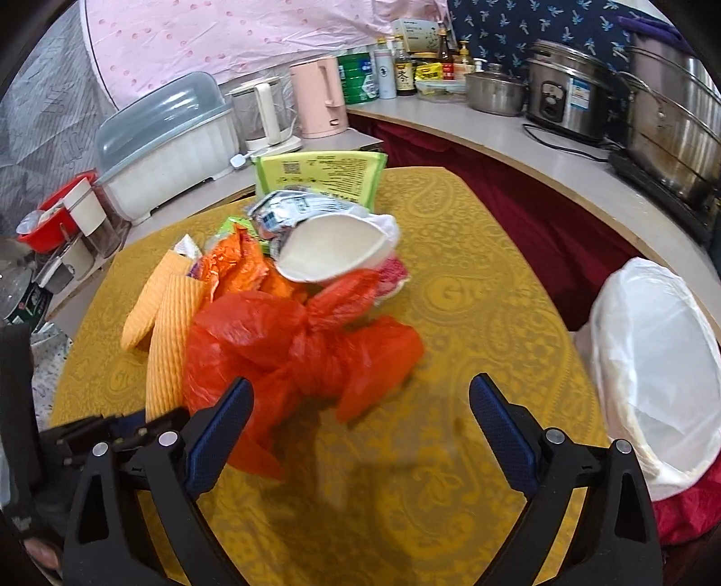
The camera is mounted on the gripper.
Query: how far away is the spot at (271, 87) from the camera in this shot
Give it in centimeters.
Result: 51.4 cm from the camera.
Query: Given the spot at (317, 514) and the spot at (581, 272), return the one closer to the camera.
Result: Going with the spot at (317, 514).
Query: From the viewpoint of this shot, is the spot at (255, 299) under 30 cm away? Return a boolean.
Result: True
